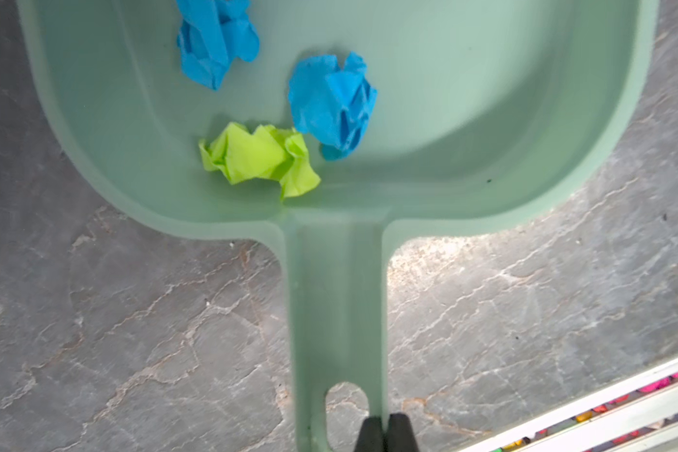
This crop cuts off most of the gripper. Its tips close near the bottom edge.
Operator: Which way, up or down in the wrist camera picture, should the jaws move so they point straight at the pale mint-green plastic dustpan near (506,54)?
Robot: up
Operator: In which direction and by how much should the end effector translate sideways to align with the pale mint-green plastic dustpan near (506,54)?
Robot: right: 4.3 cm
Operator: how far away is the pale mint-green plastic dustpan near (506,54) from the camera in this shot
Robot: approx. 10.5 cm
